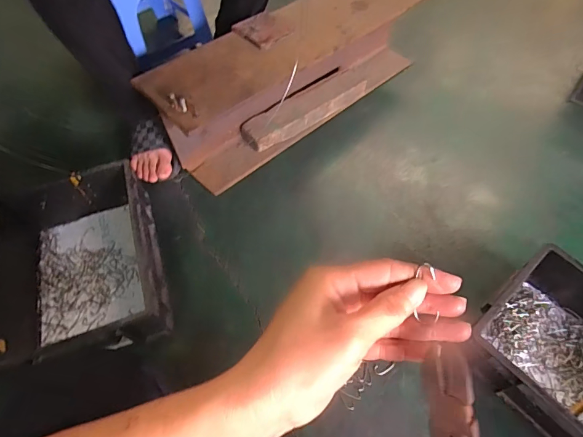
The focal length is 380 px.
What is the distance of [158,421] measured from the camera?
0.633ft

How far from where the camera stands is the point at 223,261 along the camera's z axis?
77.8cm

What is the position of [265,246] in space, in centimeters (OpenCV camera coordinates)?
(-4.8, 5.3, 73.8)

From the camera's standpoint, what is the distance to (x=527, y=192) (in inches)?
33.60

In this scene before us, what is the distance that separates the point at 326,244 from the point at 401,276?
550mm

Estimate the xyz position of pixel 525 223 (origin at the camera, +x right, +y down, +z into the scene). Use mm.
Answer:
(523, 10, 824)

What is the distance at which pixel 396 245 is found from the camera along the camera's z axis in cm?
78.9

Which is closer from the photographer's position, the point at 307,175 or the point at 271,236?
the point at 271,236

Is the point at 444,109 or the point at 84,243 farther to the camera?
the point at 444,109

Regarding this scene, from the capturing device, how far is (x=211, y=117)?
72.8 cm

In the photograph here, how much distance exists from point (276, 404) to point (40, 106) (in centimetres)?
122.0

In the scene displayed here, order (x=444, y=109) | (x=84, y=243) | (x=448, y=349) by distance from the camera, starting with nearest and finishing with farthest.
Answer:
(x=448, y=349)
(x=84, y=243)
(x=444, y=109)

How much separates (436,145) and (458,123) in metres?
0.10

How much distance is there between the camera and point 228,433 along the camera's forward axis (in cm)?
18.8

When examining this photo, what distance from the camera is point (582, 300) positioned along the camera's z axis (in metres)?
0.69

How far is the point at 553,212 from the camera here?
828 millimetres

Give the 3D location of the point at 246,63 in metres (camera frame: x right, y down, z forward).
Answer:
(-0.092, -0.323, 0.802)

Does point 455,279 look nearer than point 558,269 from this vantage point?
Yes

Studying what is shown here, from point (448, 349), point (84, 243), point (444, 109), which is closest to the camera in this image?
point (448, 349)

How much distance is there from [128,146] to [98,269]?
0.31 meters

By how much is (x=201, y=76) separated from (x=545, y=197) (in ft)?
2.62

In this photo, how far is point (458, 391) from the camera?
19.7cm

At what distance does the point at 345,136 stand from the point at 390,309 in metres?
0.84
